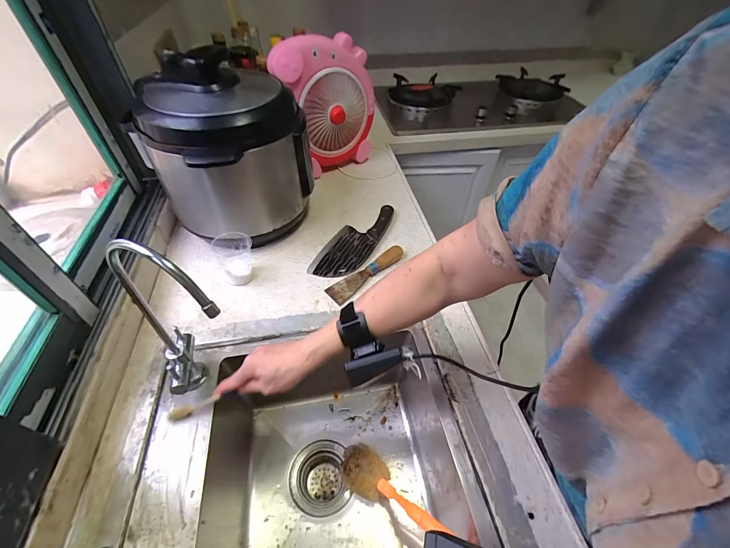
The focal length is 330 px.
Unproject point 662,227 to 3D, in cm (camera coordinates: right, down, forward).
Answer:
(16.6, -2.6, 18.3)

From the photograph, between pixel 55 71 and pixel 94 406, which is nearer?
pixel 94 406

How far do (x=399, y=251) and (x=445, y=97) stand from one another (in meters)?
0.945

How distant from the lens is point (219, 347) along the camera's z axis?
51.8 cm

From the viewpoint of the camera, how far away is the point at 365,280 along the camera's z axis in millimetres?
604

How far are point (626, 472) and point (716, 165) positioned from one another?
0.218m

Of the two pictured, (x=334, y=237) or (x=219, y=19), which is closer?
(x=334, y=237)

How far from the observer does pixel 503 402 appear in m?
0.460

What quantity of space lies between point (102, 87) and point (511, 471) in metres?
0.905

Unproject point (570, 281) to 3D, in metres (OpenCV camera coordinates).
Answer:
(0.144, 0.005, 0.229)

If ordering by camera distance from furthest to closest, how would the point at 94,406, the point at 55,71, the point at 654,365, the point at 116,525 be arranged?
the point at 55,71 → the point at 94,406 → the point at 116,525 → the point at 654,365

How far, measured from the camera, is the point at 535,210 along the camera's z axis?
0.244 m

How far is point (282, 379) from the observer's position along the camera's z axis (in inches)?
15.79

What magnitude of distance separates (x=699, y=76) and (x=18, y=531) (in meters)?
0.606

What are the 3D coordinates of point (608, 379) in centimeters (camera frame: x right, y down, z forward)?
(17.2, 7.4, 23.1)

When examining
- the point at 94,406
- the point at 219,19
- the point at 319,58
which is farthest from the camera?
the point at 219,19

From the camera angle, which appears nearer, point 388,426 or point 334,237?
point 388,426

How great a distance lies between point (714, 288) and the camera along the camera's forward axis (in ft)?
0.541

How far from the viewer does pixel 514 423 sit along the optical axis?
0.442 meters

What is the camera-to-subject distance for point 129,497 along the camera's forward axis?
0.374 m

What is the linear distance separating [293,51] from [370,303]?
24.95 inches

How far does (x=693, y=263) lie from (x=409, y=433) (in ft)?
1.738

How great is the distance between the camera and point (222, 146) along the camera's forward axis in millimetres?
491
